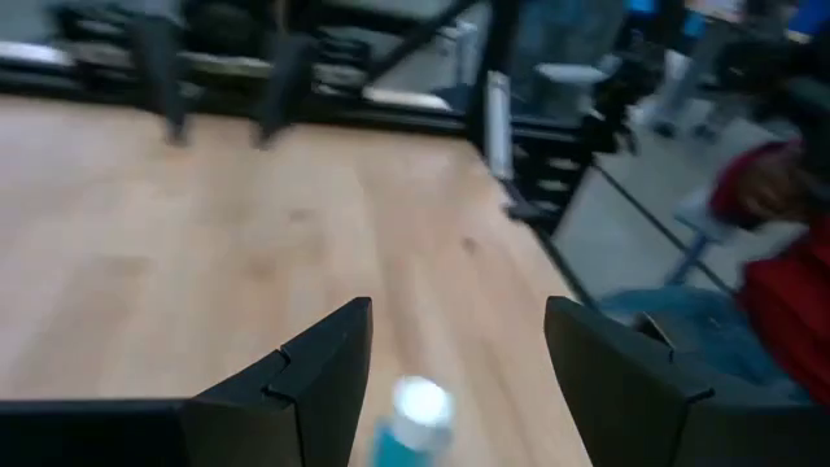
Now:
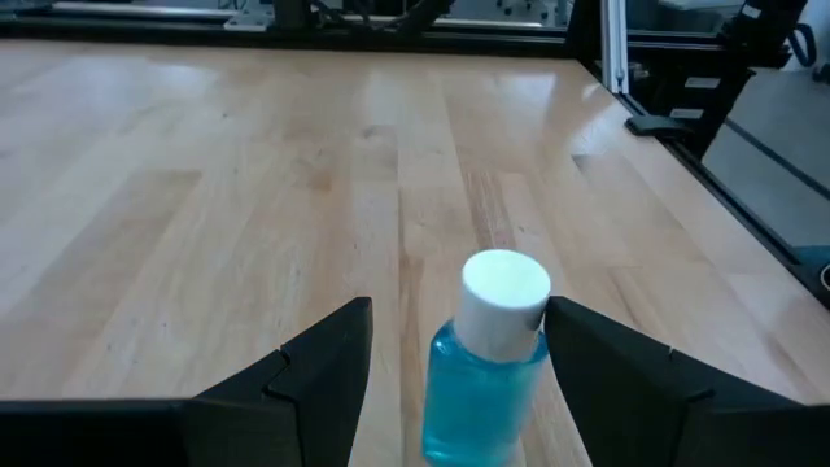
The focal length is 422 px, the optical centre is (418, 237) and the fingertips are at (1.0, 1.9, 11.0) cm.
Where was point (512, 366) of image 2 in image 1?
[427, 454]
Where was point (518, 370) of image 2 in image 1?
[430, 456]
